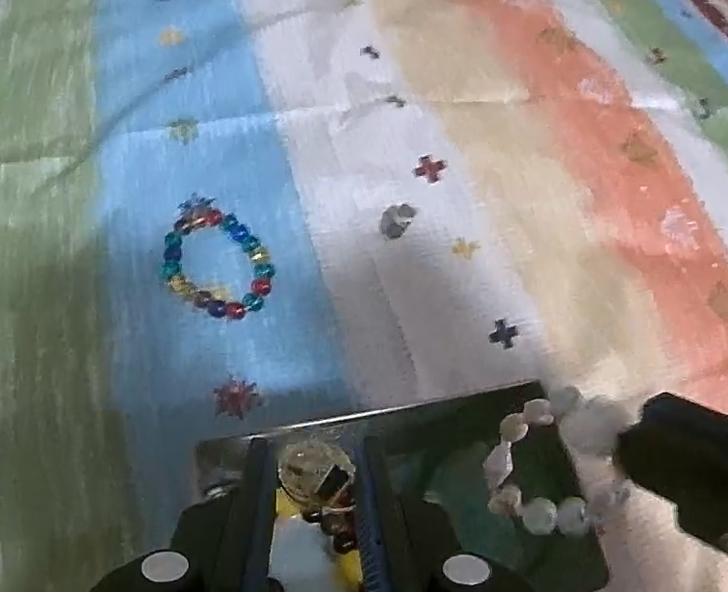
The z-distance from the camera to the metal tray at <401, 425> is 210 millimeters.
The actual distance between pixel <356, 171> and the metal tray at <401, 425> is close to 185 millimeters.
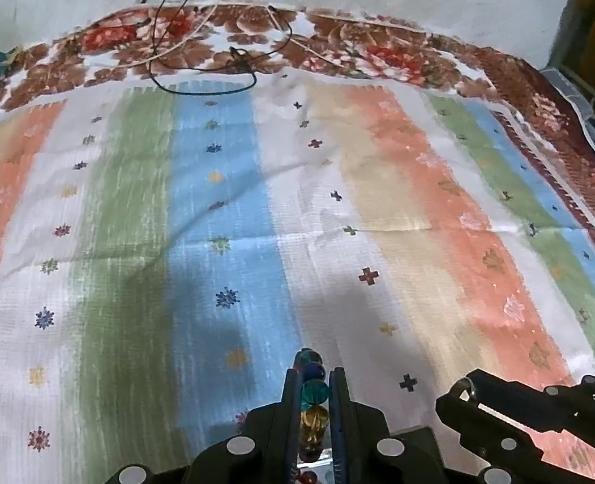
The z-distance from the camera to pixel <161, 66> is 603 millimeters.
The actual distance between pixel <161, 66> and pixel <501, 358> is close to 745 millimeters.
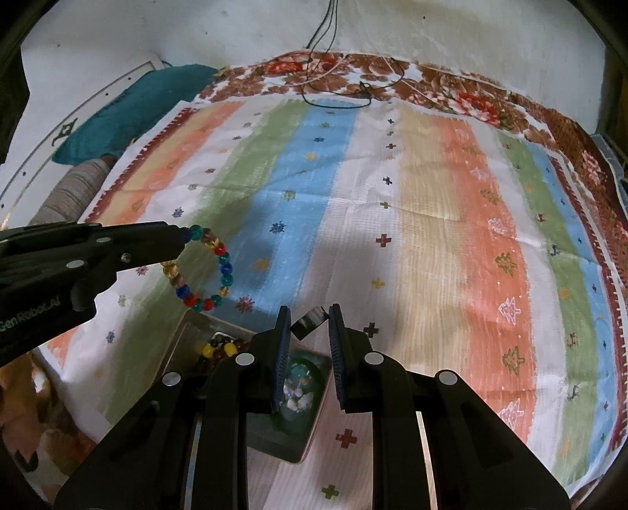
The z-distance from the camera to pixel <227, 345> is 224 millimeters.
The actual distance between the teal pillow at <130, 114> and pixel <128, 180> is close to 310 millimeters.
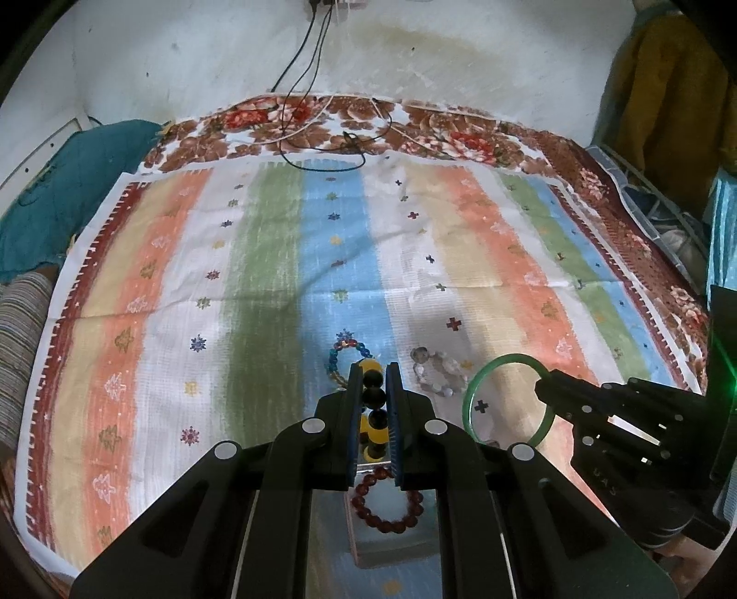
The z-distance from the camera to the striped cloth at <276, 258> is 394 millimeters.
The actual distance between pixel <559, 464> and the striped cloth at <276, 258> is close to 477 millimeters.
